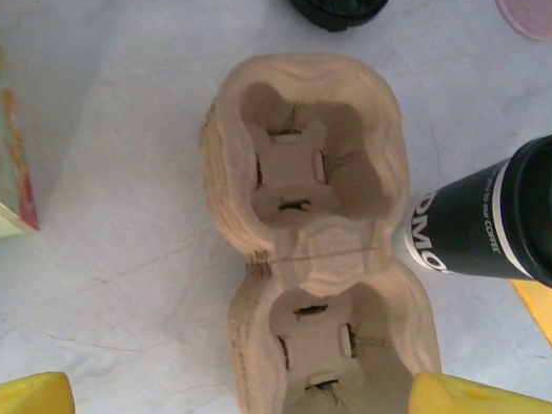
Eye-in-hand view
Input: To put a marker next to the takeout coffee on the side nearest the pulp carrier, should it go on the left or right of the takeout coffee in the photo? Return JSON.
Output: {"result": "left"}
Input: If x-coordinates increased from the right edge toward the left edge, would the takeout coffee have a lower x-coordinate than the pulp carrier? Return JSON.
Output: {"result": "yes"}
